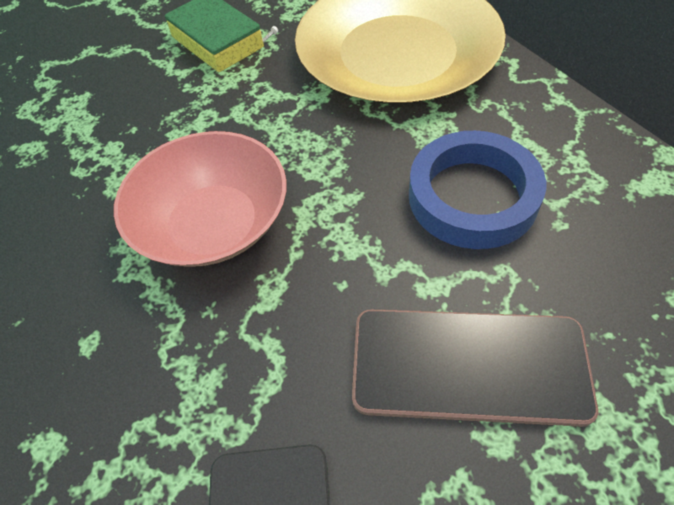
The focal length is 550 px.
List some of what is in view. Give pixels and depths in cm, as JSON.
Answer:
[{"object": "bowl", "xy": [200, 199], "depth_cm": 47.1}, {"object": "phone", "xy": [473, 368], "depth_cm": 36.6}, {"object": "plate", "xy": [399, 46], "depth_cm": 57.2}]

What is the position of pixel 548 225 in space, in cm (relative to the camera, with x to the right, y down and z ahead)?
(16.9, -2.2, 43.8)

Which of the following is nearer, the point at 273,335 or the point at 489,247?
the point at 273,335

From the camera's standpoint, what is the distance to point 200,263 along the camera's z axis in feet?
1.289

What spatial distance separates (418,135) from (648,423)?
29.3cm

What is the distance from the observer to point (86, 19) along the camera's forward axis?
0.644 m

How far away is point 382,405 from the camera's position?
35.6 centimetres

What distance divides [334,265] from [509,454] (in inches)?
7.14

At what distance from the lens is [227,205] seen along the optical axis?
465 mm

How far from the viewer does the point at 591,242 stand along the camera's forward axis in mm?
426

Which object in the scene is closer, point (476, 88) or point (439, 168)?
point (439, 168)

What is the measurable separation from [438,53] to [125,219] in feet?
1.146

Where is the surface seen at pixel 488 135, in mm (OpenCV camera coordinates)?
(128, -99, 464)

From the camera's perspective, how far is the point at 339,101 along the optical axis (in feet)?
1.759

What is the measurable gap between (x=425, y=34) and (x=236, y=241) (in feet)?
1.031

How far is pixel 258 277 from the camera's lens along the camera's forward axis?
42.7 cm

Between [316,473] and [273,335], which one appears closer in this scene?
[316,473]

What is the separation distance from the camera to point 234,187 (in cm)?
47.5
